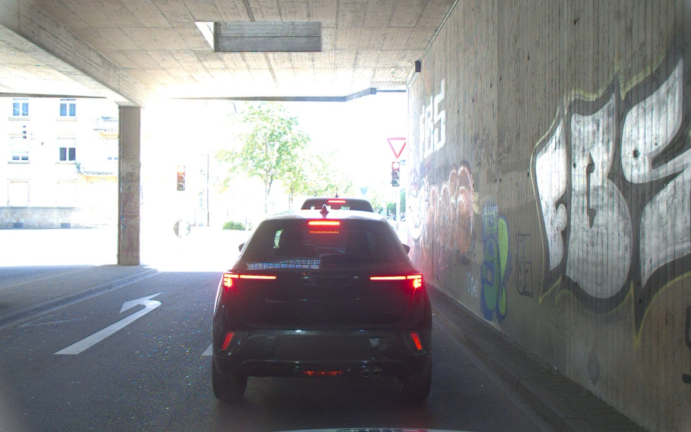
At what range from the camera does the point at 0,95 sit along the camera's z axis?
8.63 meters

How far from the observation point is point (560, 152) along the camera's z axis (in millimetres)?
5584

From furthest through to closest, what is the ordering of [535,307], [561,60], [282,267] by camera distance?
[535,307]
[561,60]
[282,267]

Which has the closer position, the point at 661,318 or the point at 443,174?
the point at 661,318

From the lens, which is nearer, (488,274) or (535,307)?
(535,307)

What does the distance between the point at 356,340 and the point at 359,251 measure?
1.15m

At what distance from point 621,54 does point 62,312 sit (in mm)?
8051

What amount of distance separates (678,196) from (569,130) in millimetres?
1749

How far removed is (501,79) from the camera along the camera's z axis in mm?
7405

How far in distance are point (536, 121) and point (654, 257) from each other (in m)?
2.55

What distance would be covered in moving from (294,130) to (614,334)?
170 feet

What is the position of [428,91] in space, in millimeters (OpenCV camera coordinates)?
(1684, -2512, 12669)

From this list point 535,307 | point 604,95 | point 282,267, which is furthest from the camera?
point 535,307

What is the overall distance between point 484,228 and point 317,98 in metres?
10.5

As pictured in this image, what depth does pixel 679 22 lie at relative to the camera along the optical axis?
3686 mm

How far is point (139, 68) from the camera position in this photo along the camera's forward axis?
45.0 ft

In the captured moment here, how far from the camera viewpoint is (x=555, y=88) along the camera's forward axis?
5.68m

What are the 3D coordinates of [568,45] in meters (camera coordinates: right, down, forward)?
(2.01, -1.47, 5.37)

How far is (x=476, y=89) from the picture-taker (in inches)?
341

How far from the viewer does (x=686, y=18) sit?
362cm

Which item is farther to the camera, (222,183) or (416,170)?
(222,183)

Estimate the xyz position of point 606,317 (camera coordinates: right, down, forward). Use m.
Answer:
(2.03, 0.80, 4.62)

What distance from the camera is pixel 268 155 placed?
55.3 m
